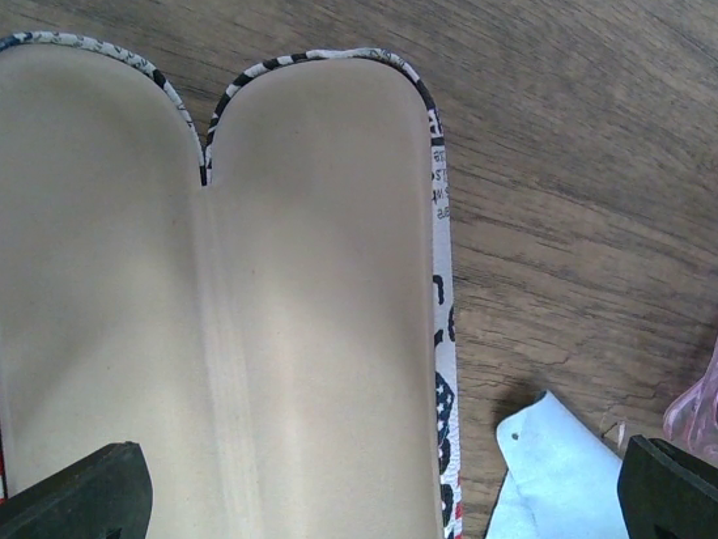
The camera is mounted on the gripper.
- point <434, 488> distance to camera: 117 millimetres
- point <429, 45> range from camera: 153 millimetres
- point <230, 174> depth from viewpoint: 129 millimetres
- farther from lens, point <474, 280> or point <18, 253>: point <474, 280>
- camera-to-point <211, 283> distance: 135 millimetres
